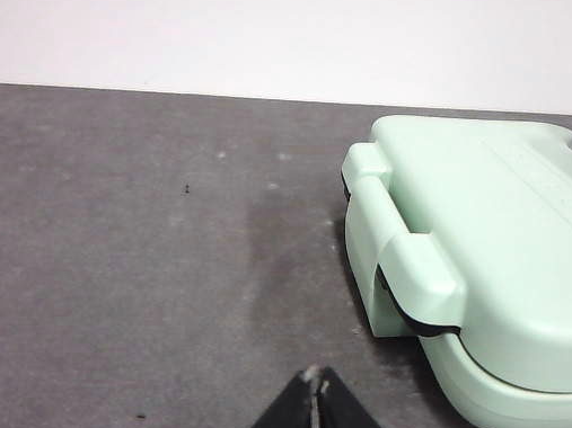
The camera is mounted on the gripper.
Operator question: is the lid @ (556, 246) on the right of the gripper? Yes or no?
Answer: Yes
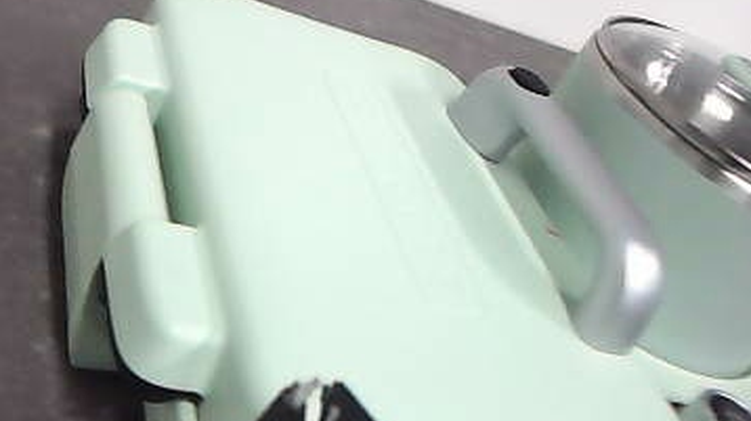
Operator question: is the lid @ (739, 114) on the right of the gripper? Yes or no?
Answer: Yes
